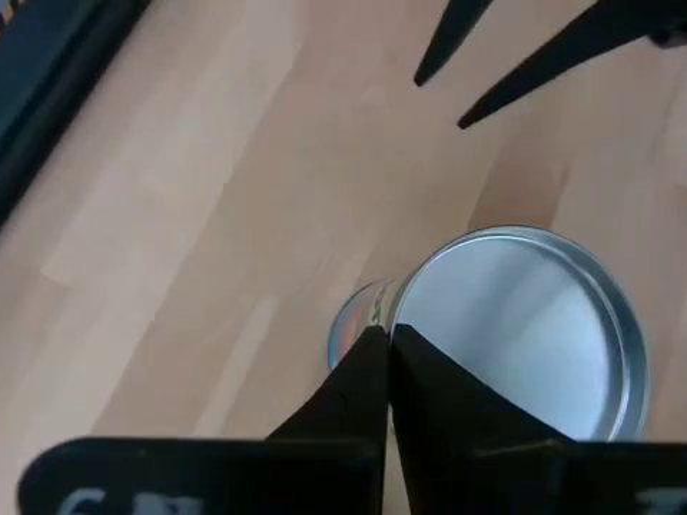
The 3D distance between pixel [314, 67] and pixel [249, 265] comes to 13.4cm.
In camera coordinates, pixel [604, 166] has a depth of 30.0cm.
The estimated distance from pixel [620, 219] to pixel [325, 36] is 22.3cm.
